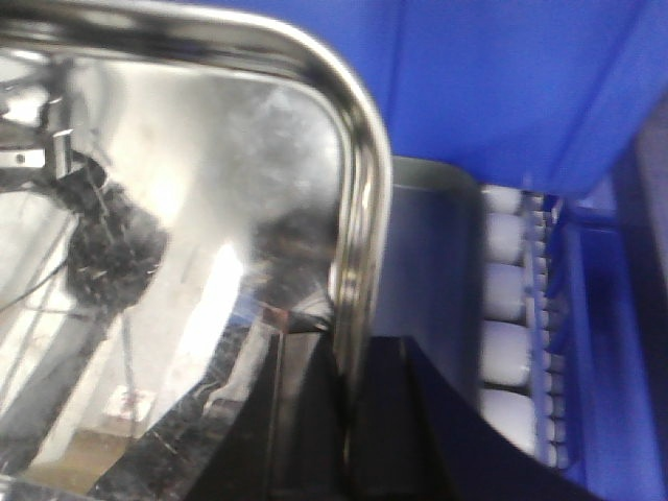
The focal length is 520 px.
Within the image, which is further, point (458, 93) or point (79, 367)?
point (458, 93)

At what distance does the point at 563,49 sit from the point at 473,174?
0.095 metres

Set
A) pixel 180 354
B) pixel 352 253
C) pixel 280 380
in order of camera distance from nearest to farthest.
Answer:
1. pixel 280 380
2. pixel 352 253
3. pixel 180 354

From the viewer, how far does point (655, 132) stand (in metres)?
0.297

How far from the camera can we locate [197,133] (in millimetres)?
147

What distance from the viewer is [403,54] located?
27.5 centimetres

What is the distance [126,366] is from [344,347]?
0.293ft

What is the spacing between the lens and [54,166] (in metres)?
0.161

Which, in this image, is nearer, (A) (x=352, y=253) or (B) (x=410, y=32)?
(A) (x=352, y=253)

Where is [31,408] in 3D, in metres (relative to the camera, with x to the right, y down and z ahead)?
(-0.100, 0.058, 0.173)

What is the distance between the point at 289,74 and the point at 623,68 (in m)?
0.200

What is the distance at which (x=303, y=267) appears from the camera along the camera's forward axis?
14.4cm

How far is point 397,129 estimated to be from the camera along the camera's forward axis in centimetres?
31.3

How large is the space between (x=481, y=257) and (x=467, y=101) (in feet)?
0.299

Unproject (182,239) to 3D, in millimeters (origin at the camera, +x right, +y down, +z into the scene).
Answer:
(-47, 2, 159)

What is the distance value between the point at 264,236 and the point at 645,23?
0.680ft

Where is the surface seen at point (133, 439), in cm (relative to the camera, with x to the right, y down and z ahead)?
(-6.3, 6.5, 16.4)

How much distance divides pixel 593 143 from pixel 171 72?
0.245m

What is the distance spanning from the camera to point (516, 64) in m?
0.267

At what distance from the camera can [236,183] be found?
149mm

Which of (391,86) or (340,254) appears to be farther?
(391,86)

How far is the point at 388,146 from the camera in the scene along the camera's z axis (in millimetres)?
134

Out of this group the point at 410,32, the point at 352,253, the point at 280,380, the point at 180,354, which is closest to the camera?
the point at 280,380
